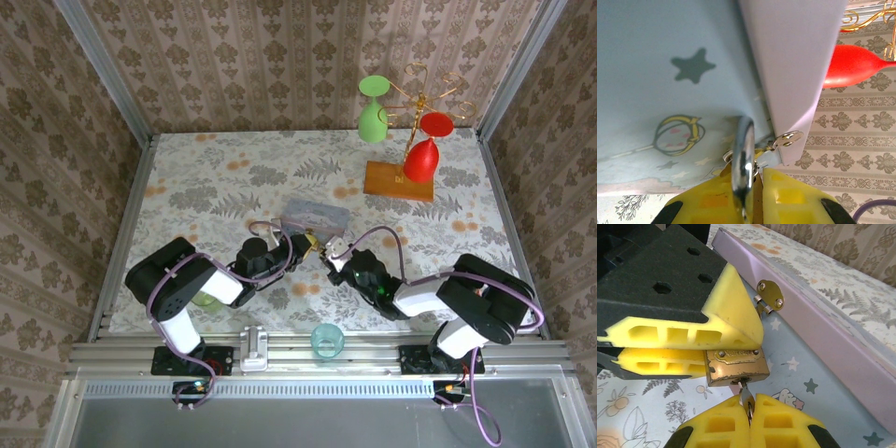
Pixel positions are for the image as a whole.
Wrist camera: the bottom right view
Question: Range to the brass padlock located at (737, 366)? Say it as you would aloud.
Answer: nine centimetres

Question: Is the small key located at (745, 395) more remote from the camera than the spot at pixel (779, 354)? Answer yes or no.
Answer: no

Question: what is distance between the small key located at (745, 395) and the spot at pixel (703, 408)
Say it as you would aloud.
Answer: ten centimetres

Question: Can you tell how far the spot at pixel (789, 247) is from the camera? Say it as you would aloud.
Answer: fifty centimetres

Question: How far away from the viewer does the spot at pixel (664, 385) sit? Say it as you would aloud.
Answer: seventeen centimetres

